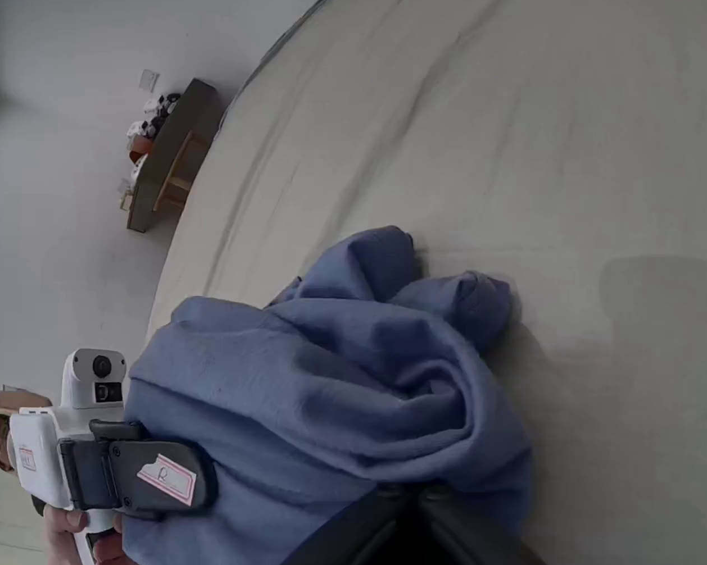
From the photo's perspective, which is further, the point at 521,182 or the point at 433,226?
the point at 433,226

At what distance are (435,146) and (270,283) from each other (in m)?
0.160

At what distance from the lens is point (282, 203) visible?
293 mm

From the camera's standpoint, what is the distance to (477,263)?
121 mm

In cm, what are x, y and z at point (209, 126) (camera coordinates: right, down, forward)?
(-76.4, -82.0, 147.1)

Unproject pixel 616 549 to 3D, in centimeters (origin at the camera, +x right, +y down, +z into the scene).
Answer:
(7.6, 7.7, 4.7)

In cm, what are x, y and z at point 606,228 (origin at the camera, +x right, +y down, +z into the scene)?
(8.4, -2.3, 8.6)

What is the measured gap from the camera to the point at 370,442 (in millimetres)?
82

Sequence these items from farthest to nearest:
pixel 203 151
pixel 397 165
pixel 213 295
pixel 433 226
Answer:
pixel 203 151 > pixel 213 295 > pixel 397 165 > pixel 433 226

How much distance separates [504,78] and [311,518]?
0.224 m

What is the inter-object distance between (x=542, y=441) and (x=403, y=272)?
8.8cm

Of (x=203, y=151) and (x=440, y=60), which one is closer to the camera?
(x=440, y=60)

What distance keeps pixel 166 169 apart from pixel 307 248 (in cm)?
143.4

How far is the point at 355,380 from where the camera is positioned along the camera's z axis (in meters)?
0.099

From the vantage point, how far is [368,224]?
18.3cm

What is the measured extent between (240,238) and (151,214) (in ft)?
4.708

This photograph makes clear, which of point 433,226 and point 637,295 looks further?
point 433,226

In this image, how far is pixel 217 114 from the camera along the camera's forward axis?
1.520 m

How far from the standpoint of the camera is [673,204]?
68 millimetres

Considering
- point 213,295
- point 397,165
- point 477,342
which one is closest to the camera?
point 477,342

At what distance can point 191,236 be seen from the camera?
0.659 meters

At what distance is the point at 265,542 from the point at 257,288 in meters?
0.209

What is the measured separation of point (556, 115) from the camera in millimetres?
113
